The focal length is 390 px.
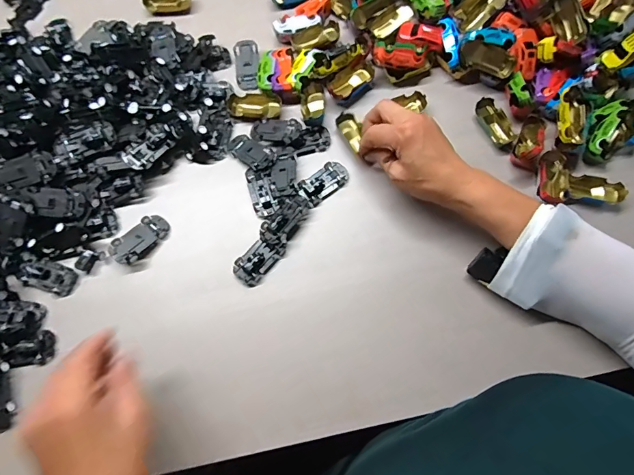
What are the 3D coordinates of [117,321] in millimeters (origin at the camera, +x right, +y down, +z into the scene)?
(-195, 83, 399)

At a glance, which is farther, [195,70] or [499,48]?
[195,70]

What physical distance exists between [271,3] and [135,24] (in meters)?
0.185

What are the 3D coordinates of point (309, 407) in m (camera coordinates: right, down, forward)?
(-0.007, 0.169, 0.388)

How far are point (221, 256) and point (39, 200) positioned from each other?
199mm

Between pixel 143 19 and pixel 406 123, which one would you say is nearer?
pixel 406 123

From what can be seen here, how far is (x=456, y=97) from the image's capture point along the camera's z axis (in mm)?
486

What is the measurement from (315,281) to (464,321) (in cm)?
16.2

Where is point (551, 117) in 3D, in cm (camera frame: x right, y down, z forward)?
(28.5, -14.6, 45.6)

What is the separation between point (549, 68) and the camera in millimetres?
464

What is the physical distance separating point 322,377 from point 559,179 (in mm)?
346

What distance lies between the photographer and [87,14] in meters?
0.561

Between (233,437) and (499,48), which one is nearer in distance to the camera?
(233,437)

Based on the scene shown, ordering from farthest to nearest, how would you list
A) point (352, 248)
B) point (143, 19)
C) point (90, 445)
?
1. point (143, 19)
2. point (352, 248)
3. point (90, 445)

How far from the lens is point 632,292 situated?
0.335 metres

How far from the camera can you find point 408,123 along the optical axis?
1.239ft

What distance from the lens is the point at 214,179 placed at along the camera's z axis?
18.50 inches

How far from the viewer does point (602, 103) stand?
450mm

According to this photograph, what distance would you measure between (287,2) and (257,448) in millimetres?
556

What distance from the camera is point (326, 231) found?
439 mm

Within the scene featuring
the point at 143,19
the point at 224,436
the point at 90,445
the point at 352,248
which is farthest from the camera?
the point at 143,19

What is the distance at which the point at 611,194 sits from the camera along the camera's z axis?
42.7 cm

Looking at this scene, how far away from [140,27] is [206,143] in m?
0.210
